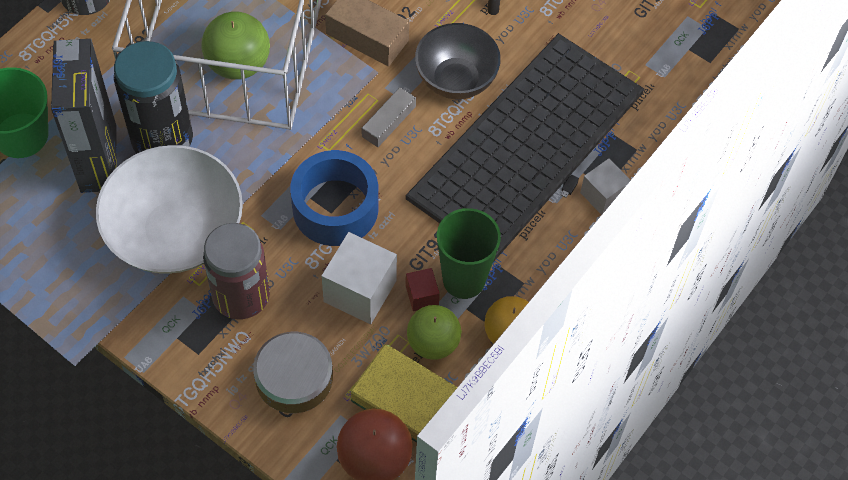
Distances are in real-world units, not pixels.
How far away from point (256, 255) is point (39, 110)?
37.8 centimetres

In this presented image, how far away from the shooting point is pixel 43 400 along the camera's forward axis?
94.26 inches

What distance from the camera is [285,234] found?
5.634ft

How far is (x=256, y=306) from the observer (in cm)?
164.5

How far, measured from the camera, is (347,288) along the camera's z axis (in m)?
1.615

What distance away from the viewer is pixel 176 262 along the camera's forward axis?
66.32 inches

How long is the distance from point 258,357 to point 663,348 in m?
0.587

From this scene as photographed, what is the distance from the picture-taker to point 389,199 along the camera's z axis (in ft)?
5.718

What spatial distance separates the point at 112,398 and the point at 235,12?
2.814ft

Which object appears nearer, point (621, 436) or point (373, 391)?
point (373, 391)

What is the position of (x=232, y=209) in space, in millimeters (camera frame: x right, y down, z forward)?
(-218, -35, 1699)

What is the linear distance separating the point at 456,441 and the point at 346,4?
0.823 metres

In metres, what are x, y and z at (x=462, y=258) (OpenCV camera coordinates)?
(0.044, 0.021, 1.696)

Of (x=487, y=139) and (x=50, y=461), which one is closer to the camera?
(x=487, y=139)

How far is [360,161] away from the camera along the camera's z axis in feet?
5.611

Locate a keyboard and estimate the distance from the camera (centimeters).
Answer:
(528,139), 177.0 centimeters

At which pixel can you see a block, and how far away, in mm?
[359, 278], 1620 mm

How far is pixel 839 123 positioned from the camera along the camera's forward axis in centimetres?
212.5

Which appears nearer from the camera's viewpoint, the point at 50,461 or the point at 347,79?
the point at 347,79
